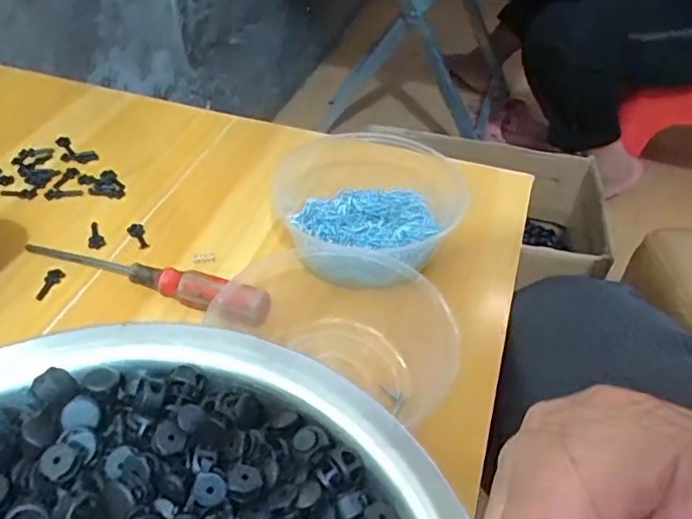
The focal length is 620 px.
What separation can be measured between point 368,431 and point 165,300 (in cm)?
22.8

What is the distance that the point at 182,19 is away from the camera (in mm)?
1089

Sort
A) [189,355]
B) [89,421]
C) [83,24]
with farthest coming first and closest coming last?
1. [83,24]
2. [189,355]
3. [89,421]

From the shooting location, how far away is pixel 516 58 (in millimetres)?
1540

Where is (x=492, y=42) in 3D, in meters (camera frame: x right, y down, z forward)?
(0.366, -0.542, 1.540)

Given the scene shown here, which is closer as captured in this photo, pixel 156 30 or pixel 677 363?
pixel 677 363

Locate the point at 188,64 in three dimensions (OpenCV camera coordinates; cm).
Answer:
(-29.3, -36.2, 114.6)

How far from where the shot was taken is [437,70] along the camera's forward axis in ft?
4.984

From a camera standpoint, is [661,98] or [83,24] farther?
[661,98]

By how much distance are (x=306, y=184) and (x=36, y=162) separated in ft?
0.805

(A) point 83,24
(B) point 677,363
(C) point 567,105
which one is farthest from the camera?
(C) point 567,105

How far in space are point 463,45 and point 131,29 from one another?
2.935 ft

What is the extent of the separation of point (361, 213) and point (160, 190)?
0.180 meters

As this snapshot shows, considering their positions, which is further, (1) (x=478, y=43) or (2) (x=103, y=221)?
(1) (x=478, y=43)

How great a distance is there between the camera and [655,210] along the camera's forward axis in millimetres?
1438

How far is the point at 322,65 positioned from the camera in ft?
5.405

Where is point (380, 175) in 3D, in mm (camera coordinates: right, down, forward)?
(32, -76, 560)

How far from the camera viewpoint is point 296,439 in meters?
0.264

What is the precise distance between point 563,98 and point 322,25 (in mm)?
603

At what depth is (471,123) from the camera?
155.9 cm

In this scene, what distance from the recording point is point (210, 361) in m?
0.296

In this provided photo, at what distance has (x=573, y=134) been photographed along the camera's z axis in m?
1.571

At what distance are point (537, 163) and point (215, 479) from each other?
3.296 feet
